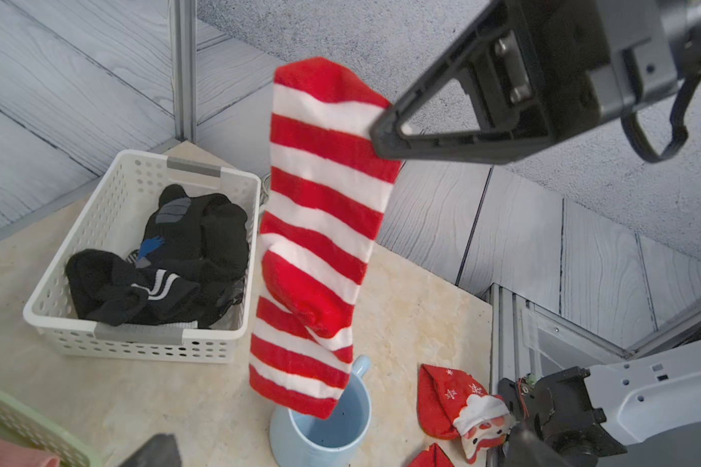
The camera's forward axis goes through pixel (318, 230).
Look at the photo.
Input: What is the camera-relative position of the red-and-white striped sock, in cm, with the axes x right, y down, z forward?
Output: (0.0, -3.5, 18.6)
